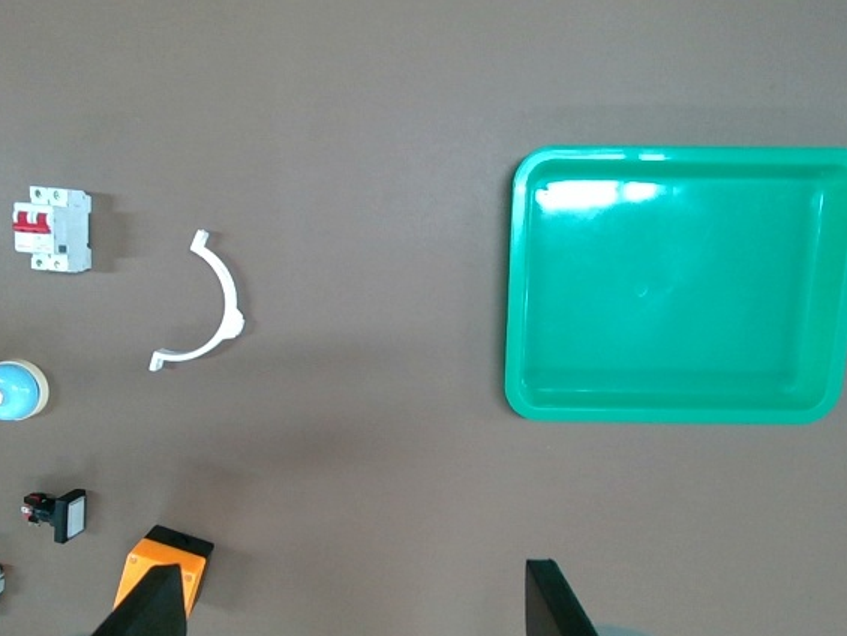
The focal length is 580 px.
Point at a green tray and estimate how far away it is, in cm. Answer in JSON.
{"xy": [684, 279], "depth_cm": 57.8}
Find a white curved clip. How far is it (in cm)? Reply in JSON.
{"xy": [231, 327], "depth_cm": 58.7}
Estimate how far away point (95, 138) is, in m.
0.572
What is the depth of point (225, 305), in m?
0.580
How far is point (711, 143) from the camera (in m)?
0.554
